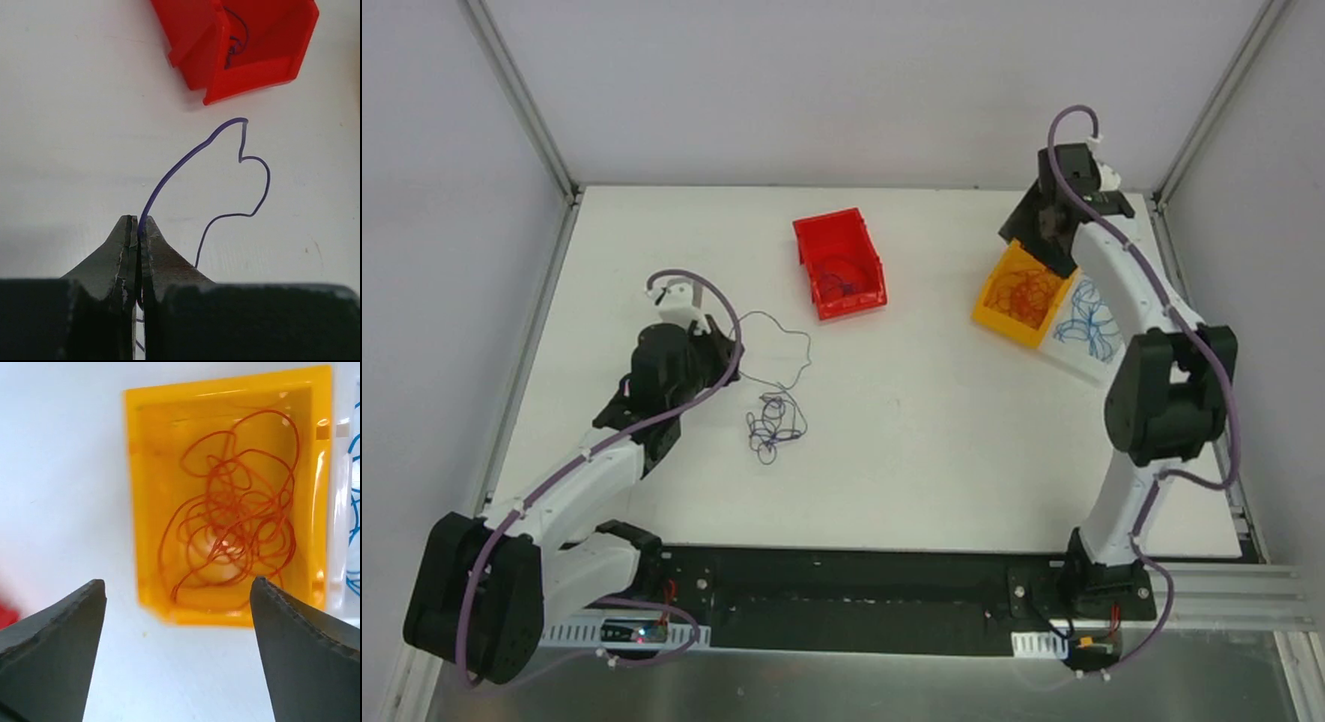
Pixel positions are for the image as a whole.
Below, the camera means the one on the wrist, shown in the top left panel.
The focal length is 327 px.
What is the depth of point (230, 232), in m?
0.296
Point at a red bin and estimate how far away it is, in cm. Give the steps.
Location: (270, 44)
Opposite edges: (168, 52), (305, 52)
Size in pixels = 305 - 168 = 137 px
Real size: about 13.2 cm
Distance from the camera = focal length * real size / size in pixels = 327 * 13.2 / 137 = 31.5 cm
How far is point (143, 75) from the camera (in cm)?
30.0
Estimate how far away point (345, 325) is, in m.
0.031
